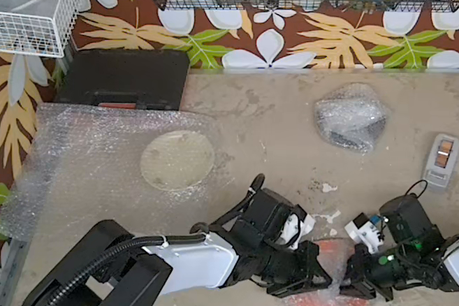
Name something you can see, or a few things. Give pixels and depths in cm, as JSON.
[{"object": "black plastic case", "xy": [138, 78], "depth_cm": 121.0}]
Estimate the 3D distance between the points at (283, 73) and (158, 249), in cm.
75.1
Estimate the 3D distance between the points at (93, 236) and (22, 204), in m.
0.576
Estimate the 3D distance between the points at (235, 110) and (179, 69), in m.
0.170
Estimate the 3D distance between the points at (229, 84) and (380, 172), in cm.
41.2
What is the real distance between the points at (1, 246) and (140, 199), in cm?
27.1
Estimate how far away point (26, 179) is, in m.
1.019
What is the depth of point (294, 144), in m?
1.092
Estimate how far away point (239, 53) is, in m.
1.227
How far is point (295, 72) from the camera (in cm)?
125.0
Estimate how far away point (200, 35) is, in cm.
119.3
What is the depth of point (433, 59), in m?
1.242
